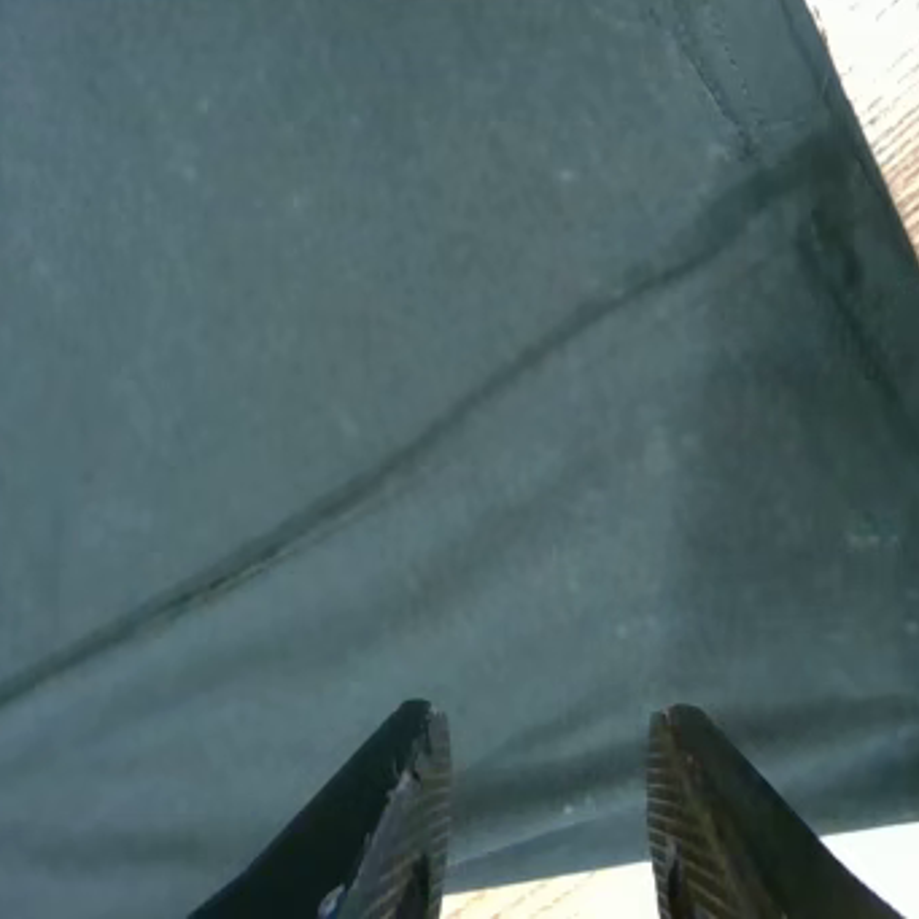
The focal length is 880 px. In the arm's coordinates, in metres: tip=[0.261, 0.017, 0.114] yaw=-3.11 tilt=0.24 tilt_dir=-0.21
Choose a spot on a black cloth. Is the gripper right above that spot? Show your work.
Black cloth: pixel (327, 357)
Going straight down, the gripper lands at: (668, 393)
Gap right in the picture ≈ -0.088 m
Gap up in the picture ≈ 0.002 m
Picture right, in the arm's axes = (cos(yaw), sin(yaw)) = (cos(-3.11), sin(-3.11)) = (-1.000, -0.032)
Picture up, in the arm's axes = (-sin(yaw), cos(yaw)) = (0.032, -1.000)
Move = gap right · picture right + gap up · picture up = -0.088 · (-1.000, -0.032) + 0.002 · (0.032, -1.000) = (0.088, 0.001) m
New position = tip + move = (0.261, 0.017) + (0.088, 0.001) = (0.349, 0.018) m
Length of the move = √(0.088² + 0.001²) = 0.088 m
Lined up (within 0.02 m)? 0.088 ≥ 0.02, so no
